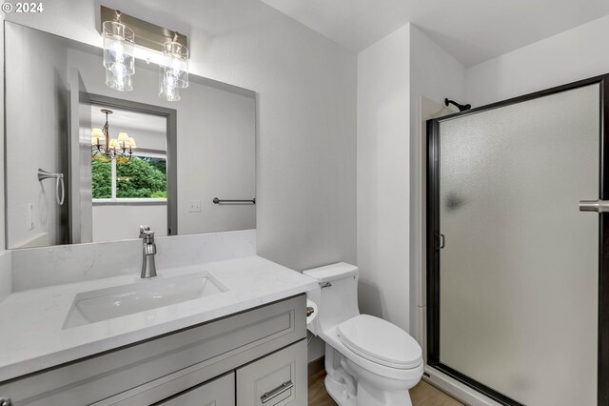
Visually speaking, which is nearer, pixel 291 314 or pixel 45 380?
pixel 45 380

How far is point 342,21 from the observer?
1674 mm

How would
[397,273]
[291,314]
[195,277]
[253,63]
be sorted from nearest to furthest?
[291,314]
[195,277]
[253,63]
[397,273]

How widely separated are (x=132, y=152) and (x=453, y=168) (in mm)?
1800

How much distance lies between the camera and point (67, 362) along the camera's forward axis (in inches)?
22.6

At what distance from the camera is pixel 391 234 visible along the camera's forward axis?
5.90ft

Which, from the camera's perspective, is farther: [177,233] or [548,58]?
[548,58]

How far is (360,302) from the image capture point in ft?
6.60

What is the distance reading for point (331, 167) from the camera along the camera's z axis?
1.88 metres

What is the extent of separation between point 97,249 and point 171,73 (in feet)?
2.69

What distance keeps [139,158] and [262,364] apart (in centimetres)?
98

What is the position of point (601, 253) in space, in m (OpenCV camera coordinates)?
(1.33, 0.22, 1.16)

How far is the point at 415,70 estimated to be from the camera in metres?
1.72

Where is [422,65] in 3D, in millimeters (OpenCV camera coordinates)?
(805, -942, 1780)

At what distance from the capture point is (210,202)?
4.44ft

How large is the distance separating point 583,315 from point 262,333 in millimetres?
1519

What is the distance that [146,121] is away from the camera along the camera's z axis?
1.16 m

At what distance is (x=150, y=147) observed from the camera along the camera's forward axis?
3.87ft

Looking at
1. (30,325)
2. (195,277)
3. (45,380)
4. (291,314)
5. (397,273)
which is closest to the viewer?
(45,380)

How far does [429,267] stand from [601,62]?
1.76 meters

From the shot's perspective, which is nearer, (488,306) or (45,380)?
(45,380)

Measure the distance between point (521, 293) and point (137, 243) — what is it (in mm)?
1959

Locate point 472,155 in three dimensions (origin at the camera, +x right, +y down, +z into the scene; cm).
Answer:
(103, -29, 159)
